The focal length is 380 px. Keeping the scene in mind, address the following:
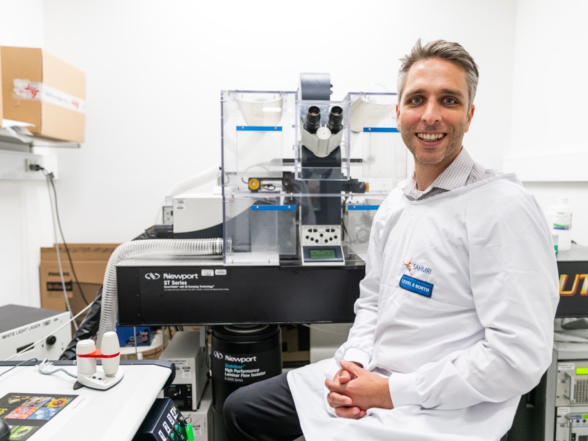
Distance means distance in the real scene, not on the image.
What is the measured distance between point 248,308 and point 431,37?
2.25 m

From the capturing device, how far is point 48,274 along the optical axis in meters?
2.40

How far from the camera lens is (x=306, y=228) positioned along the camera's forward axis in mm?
1494

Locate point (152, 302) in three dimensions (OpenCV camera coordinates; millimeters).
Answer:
(-515, 298, 1397)

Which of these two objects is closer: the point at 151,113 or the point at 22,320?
the point at 22,320

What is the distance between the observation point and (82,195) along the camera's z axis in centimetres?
254

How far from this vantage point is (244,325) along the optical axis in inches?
60.4

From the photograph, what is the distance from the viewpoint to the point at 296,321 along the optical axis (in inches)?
55.8

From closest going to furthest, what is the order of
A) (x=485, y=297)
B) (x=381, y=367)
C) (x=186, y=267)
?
(x=485, y=297)
(x=381, y=367)
(x=186, y=267)

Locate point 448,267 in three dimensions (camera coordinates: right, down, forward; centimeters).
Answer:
(39, 12, 95)

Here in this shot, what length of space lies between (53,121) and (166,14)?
3.33 ft

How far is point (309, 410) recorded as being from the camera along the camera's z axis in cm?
110

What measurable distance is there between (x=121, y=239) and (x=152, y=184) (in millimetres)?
424

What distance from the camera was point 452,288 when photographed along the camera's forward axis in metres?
0.95

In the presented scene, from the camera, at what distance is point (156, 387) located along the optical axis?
0.93 m

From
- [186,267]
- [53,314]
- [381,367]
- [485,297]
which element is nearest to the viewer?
[485,297]

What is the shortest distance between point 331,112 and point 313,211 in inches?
15.1

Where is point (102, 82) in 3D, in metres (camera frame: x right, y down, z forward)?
(-1.23, -0.89, 2.49)

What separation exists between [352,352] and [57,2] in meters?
2.76

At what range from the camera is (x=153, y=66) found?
2.50 metres

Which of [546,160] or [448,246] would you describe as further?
[546,160]

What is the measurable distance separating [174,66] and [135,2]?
45cm

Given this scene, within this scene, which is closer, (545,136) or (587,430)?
(587,430)
